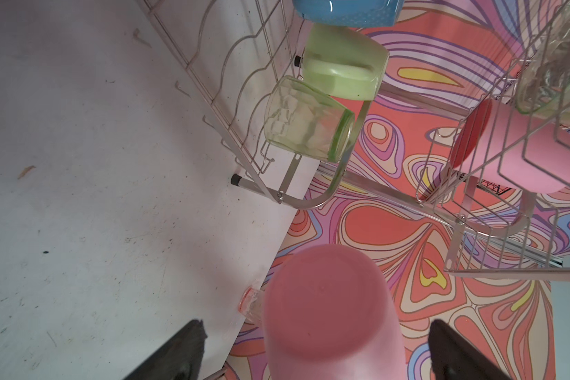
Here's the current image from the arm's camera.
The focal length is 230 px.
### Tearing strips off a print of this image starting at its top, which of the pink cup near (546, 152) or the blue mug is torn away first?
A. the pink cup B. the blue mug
B

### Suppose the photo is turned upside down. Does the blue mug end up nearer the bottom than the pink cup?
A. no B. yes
B

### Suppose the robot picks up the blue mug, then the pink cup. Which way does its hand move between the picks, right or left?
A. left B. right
B

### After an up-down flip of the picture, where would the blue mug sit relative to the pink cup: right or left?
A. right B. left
B

